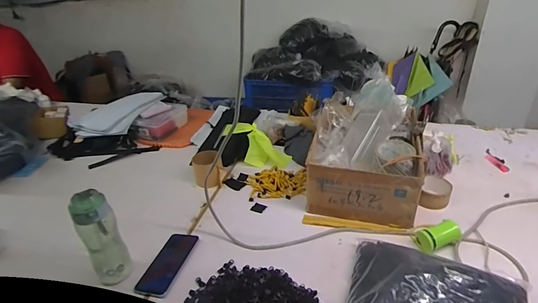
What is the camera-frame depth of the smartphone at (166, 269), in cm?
73.0
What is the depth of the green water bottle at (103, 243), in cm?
68.0
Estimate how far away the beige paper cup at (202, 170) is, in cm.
96.2
